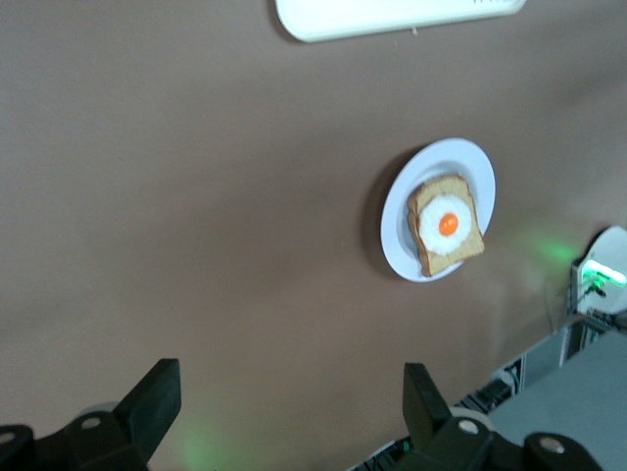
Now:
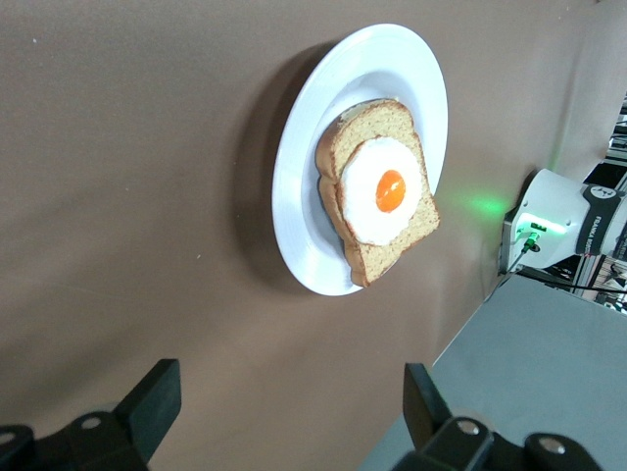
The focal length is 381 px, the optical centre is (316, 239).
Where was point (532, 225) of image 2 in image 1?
[598, 273]
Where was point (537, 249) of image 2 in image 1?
[603, 294]
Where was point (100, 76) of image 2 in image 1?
[321, 165]
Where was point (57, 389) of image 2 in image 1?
[279, 289]
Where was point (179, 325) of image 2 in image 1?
[328, 276]
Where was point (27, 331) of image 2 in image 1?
[277, 260]
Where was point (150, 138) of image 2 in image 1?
[333, 189]
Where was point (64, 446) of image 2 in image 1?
on the gripper
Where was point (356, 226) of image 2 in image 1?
[425, 241]
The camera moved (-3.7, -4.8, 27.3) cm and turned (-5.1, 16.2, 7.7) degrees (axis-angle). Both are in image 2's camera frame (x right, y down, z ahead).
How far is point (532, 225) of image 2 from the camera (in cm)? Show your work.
Same point in image 1: (598, 273)
Lens distortion: small
Corrected for the turn = (598, 273) rotated by (5.1, -16.2, -7.7) degrees = (457, 210)
Disparity in x = 457 - 532 = -75 px
Pixels from centre = 457 - 316 = 141 px
Depth = (focal length · move right - pixels from centre · move ahead) / disparity = (381 · (-3.7) - 141 · 27.3) / (-75) = (-1409.7 - 3849.3) / (-75) = -5259 / (-75) = 70.1 cm
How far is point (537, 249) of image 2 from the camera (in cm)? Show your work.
Same point in image 1: (603, 294)
Lens distortion: small
Corrected for the turn = (603, 294) rotated by (5.1, -16.2, -7.7) degrees = (462, 228)
Disparity in x = 462 - 537 = -75 px
Pixels from centre = 462 - 316 = 146 px
Depth = (focal length · move right - pixels from centre · move ahead) / disparity = (381 · (-3.7) - 146 · 27.3) / (-75) = (-1409.7 - 3985.8) / (-75) = -5395.5 / (-75) = 71.9 cm
